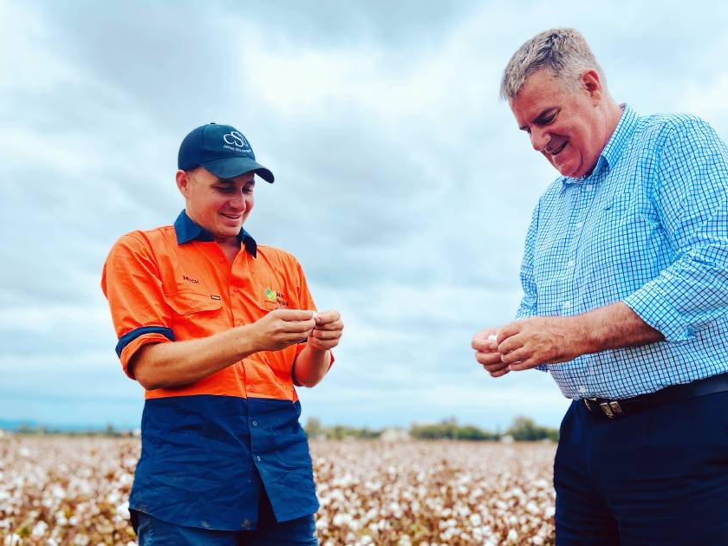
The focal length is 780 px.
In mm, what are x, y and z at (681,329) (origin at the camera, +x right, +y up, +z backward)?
(995, -178, -2373)

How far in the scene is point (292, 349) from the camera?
3194 millimetres

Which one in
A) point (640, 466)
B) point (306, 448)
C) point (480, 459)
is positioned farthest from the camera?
point (480, 459)

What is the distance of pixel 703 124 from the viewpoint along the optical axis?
2672 millimetres

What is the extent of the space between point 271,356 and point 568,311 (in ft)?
3.83

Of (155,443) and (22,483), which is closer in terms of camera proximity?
(155,443)

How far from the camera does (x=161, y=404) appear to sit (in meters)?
2.88

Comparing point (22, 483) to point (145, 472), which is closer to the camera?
point (145, 472)

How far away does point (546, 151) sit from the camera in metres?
2.98

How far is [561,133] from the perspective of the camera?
2.90 metres

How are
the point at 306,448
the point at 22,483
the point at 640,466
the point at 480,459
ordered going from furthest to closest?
1. the point at 480,459
2. the point at 22,483
3. the point at 306,448
4. the point at 640,466

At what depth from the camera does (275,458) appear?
2944 mm

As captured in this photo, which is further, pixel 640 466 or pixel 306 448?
pixel 306 448

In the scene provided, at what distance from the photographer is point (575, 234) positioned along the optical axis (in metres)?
2.97

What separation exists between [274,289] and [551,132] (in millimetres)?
1291

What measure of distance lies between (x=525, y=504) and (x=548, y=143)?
4737 millimetres

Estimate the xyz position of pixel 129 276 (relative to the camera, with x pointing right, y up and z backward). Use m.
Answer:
(-0.85, -0.01, -2.88)

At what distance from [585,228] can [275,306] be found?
1.28 meters

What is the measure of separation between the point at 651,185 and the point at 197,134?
173 centimetres

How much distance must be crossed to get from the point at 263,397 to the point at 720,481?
165 cm

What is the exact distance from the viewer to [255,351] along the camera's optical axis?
8.86 feet

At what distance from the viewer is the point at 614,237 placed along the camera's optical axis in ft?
8.88

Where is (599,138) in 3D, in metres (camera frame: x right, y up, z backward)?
(0.90, 0.52, -2.92)
